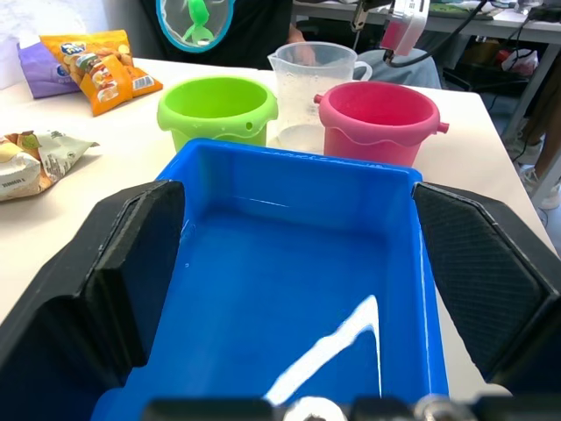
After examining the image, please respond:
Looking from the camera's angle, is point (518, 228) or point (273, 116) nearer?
point (518, 228)

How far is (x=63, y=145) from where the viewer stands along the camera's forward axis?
14.54 inches

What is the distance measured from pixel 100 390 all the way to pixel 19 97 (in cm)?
63.7

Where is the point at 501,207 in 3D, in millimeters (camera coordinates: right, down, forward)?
(46, -1, 70)

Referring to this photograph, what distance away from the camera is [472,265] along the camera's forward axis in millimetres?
70

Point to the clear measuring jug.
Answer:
(315, 81)

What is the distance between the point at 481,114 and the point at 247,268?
1.475 ft

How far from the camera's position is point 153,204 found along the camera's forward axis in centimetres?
7.2

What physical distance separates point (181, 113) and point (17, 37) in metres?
0.44

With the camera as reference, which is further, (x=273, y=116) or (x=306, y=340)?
(x=273, y=116)

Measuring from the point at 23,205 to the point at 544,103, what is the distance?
1.67 metres

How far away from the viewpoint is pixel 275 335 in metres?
0.22

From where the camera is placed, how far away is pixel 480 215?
0.226ft

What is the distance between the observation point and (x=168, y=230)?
0.08 metres

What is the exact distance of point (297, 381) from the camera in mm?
196

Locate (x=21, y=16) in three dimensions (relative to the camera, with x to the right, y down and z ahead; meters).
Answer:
(-0.422, -0.318, 0.561)

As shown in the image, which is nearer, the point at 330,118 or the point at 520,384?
the point at 520,384

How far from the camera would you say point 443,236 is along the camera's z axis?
82 millimetres
